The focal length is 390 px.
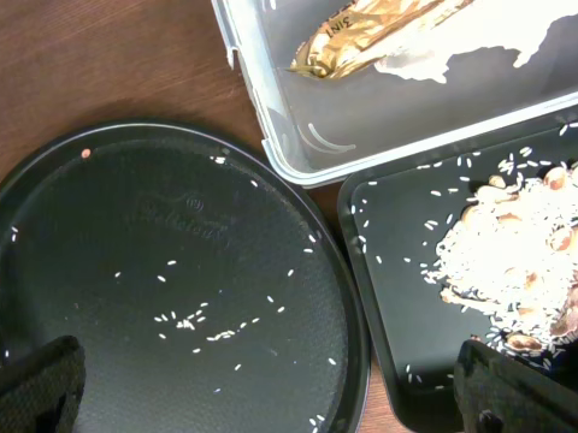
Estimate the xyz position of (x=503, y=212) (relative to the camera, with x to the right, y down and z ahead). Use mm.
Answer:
(150, -3, 280)

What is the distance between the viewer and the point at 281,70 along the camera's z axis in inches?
11.65

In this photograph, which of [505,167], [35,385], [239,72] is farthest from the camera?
[239,72]

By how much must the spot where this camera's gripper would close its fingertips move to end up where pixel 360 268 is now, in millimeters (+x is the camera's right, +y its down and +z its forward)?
(59, 5, 201)

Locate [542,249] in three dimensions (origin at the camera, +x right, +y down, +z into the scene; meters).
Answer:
(0.175, 0.023, 0.278)

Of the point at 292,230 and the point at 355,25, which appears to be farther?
the point at 292,230

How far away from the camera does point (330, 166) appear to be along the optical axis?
295 millimetres

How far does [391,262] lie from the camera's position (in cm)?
29.5

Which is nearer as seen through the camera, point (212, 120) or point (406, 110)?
point (406, 110)

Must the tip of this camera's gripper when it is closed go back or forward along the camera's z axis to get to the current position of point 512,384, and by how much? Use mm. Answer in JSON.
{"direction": "back", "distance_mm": 19}

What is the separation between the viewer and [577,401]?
0.067 m

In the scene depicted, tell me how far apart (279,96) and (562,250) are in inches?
8.93

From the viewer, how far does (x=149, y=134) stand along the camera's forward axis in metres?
0.306

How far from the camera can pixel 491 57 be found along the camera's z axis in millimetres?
275

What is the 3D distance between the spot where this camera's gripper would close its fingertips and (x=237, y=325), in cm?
22.9

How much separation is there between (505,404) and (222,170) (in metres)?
0.258

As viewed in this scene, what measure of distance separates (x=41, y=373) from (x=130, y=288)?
0.880ft

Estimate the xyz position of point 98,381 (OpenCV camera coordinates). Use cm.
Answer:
(-17.1, 14.9, 34.0)

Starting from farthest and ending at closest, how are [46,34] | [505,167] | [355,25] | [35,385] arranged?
[46,34], [505,167], [355,25], [35,385]

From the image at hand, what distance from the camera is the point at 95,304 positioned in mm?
334

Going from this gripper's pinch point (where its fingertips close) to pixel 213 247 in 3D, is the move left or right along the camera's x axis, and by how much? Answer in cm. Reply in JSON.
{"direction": "left", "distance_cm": 5.5}

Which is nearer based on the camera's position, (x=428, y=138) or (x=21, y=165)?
(x=428, y=138)

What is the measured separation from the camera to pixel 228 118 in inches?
12.09

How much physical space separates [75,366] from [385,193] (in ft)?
0.796

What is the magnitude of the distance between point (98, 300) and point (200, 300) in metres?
0.096

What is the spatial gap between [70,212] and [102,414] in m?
0.184

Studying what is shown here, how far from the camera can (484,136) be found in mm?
279
